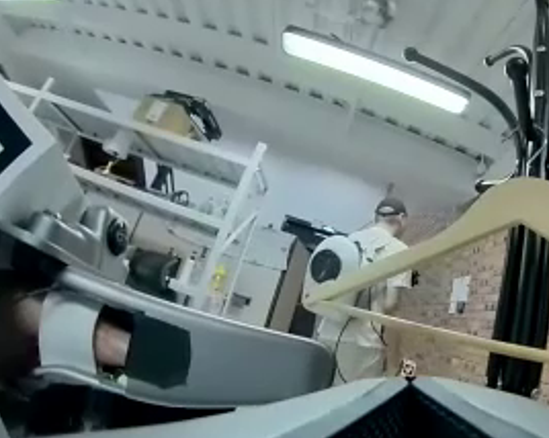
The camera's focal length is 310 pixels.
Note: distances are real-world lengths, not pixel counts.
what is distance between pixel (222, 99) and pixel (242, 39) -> About 0.54 metres
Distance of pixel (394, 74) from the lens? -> About 1.48 metres
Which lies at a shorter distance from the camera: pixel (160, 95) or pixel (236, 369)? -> Pixel (236, 369)
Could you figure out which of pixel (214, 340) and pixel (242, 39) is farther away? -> Pixel (242, 39)
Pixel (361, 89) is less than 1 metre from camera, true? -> Nope
